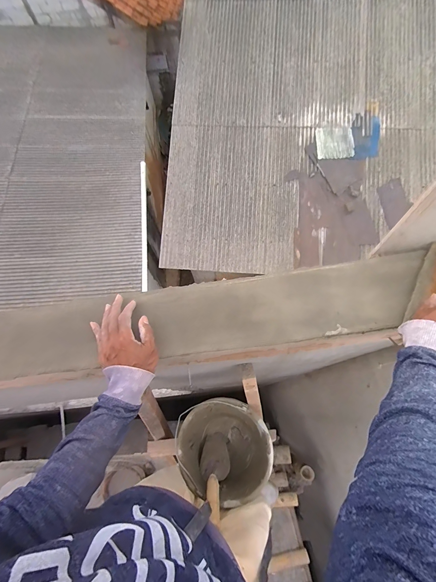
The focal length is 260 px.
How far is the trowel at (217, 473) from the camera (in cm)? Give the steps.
Opposite edges: (207, 434), (217, 525)
True size: about 26.4 cm
Size in the image = sqrt((217 - 207)^2 + (525 - 434)^2) = 92 px
Distance from the camera = focal length * true size / size in the image = 260 * 26.4 / 92 = 74.6 cm
